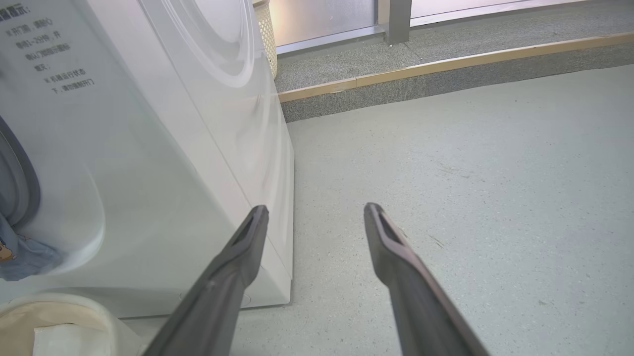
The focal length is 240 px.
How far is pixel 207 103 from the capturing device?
0.24 m

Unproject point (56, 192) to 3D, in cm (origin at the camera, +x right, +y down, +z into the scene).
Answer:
(-26.0, 1.5, 23.6)

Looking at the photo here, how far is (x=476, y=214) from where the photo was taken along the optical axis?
535mm

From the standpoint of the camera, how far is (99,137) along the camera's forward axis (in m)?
0.17

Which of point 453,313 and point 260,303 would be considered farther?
point 260,303

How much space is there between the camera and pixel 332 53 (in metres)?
1.04

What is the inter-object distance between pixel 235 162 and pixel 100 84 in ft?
0.50

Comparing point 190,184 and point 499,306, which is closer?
point 190,184

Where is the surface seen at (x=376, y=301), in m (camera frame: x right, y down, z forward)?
(0.113, 0.228, 0.443)

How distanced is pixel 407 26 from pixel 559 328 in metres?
1.04

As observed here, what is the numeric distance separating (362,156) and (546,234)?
0.45m

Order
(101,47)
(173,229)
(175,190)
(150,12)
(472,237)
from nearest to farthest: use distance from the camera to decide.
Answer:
(101,47) → (150,12) → (175,190) → (173,229) → (472,237)

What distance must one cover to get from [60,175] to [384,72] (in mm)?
869

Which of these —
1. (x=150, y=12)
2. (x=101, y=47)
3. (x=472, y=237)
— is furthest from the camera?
(x=472, y=237)

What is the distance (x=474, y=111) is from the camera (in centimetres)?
79.9

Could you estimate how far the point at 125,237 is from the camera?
0.26m

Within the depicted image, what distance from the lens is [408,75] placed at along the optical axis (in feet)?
2.79

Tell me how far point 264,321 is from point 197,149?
1.232ft

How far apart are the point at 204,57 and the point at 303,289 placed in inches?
16.82

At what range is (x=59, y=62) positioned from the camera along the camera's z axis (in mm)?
136

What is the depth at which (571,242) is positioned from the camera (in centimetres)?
45.2

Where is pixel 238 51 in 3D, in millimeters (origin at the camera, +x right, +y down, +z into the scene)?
(-114, -188, 361)

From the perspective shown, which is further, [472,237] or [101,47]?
[472,237]
